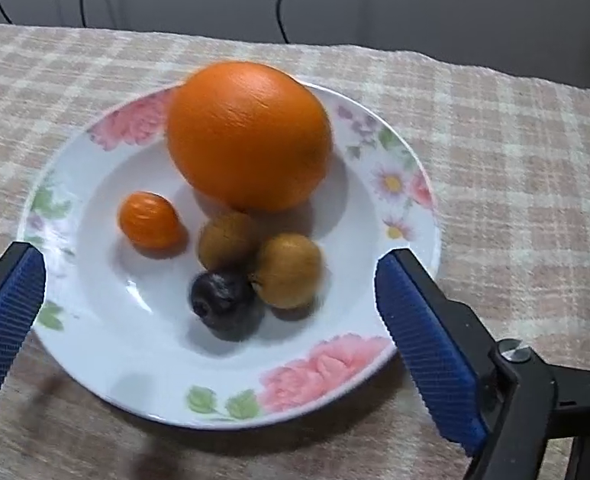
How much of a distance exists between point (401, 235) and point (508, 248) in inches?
2.73

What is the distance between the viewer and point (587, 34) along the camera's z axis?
39.2 centimetres

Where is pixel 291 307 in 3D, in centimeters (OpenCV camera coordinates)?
(-0.1, 2.8, 19.5)

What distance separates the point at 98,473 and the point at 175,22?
0.484 meters

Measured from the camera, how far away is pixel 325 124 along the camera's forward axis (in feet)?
0.630

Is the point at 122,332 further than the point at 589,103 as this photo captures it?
No

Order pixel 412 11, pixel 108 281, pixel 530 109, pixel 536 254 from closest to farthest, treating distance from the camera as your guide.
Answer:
pixel 108 281 → pixel 536 254 → pixel 530 109 → pixel 412 11

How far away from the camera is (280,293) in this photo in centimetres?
18.0

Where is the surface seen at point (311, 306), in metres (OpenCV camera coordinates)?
(0.007, 0.028, 0.195)

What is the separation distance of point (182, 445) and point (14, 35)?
35.9 cm

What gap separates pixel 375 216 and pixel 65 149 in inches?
5.93

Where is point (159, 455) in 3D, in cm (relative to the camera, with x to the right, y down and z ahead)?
(-4.6, 8.4, 15.9)

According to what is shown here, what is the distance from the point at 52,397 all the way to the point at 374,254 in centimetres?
14.4

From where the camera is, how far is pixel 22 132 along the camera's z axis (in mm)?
260

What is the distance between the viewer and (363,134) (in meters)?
0.224

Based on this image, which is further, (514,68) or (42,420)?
(514,68)

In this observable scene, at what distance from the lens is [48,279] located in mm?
172

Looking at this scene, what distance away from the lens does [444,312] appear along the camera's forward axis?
97 millimetres

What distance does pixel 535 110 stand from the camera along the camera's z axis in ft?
0.923

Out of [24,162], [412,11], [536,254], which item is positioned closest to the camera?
[536,254]

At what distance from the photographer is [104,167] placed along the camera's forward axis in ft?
0.708

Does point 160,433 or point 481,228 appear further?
point 481,228

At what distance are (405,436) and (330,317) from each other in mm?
57
